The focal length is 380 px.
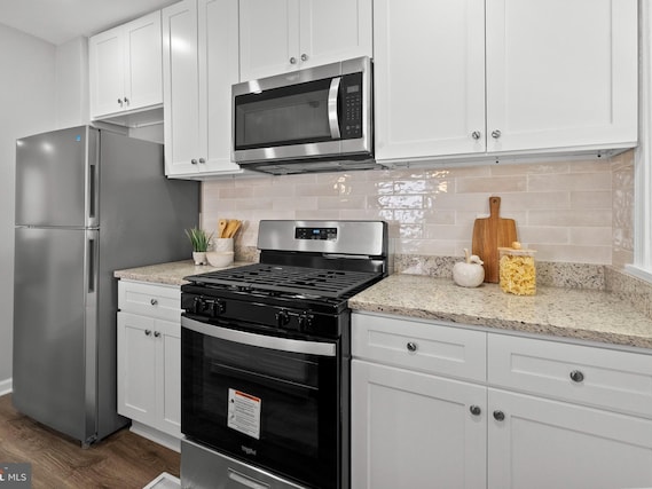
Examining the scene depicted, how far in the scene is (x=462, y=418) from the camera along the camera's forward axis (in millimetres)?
1287

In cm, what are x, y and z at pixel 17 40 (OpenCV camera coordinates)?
(-226, -149, 276)

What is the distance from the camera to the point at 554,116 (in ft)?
4.74

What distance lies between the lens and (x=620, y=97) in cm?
136

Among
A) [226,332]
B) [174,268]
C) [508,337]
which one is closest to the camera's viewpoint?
[508,337]

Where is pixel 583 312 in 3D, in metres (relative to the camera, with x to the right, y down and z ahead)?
(0.85, 0.22, 1.29)

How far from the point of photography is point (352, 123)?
174 centimetres

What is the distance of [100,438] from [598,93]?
2.84 m

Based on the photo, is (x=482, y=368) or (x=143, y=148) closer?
(x=482, y=368)

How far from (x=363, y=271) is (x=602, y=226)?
3.48 feet

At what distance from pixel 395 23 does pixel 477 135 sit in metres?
0.62

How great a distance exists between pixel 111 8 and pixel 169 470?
275 cm

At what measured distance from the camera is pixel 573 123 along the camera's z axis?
142 cm

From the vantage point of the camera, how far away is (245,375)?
5.30ft

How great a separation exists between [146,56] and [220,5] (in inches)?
25.4

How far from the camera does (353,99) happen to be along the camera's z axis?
1.74 meters

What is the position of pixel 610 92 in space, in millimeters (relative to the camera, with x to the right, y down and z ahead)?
(999, -536, 1369)

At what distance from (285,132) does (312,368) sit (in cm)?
114

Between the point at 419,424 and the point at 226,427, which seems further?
the point at 226,427

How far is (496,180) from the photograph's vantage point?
183cm

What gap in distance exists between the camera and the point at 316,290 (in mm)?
1543

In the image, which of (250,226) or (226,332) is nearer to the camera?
(226,332)

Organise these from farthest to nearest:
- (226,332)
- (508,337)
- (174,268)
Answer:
(174,268) > (226,332) > (508,337)
